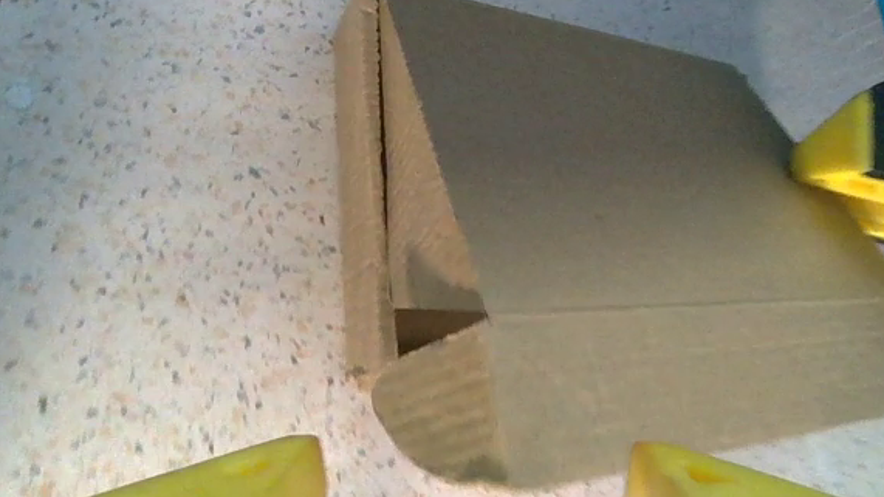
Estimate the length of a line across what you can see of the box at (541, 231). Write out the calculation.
Actual span ≈ 20.3 cm
Endpoints: (343, 239), (850, 219)
Apparent span = sqrt((850 - 343)^2 + (239 - 219)^2) = 507 px
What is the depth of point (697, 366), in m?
0.16
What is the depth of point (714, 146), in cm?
24.0
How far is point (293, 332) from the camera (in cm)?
21.4
